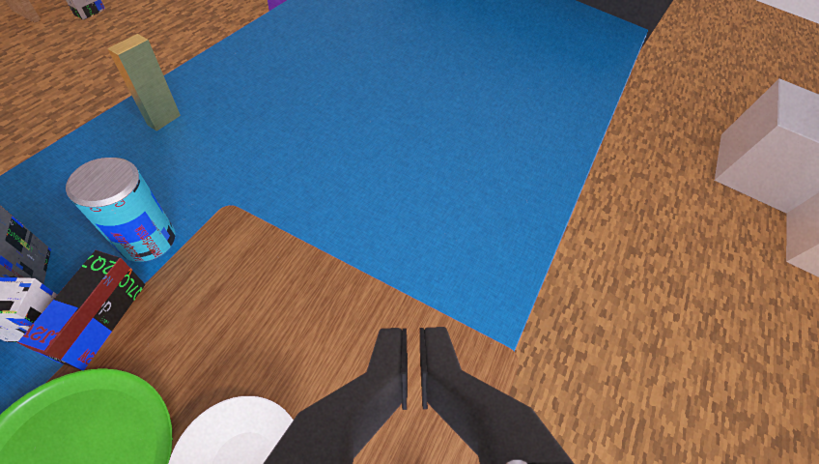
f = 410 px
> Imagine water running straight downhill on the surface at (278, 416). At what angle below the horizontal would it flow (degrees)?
56
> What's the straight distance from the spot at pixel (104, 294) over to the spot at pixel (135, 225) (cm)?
8
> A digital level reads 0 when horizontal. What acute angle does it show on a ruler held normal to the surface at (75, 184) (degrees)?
90
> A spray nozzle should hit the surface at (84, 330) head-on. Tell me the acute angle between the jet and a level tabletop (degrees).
0
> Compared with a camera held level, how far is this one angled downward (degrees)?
56
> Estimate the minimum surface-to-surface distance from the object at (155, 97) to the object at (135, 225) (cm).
16
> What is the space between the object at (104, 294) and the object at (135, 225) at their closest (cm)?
2
